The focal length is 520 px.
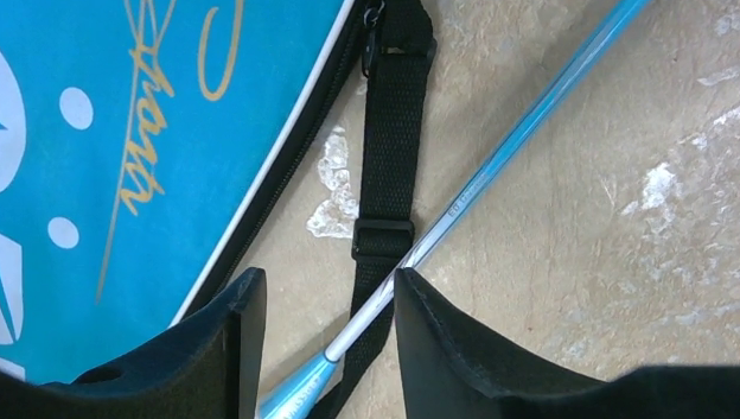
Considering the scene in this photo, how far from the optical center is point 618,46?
0.550 feet

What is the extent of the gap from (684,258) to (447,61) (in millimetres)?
108

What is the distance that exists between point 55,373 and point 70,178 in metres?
0.12

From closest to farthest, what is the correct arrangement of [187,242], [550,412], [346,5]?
[550,412] → [346,5] → [187,242]

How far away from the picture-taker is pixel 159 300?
235mm

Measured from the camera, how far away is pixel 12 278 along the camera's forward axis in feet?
0.84

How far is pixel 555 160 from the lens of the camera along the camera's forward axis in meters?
0.18

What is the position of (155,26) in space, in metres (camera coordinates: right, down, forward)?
(-0.081, -0.069, 0.191)

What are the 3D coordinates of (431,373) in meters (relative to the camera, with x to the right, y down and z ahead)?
(0.011, 0.030, 0.093)

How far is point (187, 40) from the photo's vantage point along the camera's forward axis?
0.625ft

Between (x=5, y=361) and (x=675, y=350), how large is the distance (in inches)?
13.49

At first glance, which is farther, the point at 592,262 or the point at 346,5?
the point at 592,262

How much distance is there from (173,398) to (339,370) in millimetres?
177

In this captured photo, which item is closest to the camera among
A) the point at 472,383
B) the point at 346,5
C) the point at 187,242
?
the point at 472,383

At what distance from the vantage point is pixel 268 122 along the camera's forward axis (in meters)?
0.20

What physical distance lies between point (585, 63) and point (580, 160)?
3.7 cm

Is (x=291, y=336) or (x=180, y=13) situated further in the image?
(x=291, y=336)

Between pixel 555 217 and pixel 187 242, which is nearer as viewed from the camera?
pixel 555 217

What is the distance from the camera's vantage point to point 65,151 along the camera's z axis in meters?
0.22

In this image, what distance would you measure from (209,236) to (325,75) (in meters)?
0.09

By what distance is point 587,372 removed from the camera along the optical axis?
8.27 inches

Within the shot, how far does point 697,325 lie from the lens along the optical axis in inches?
7.59

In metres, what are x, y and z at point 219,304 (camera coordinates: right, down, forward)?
(-0.033, 0.021, 0.110)
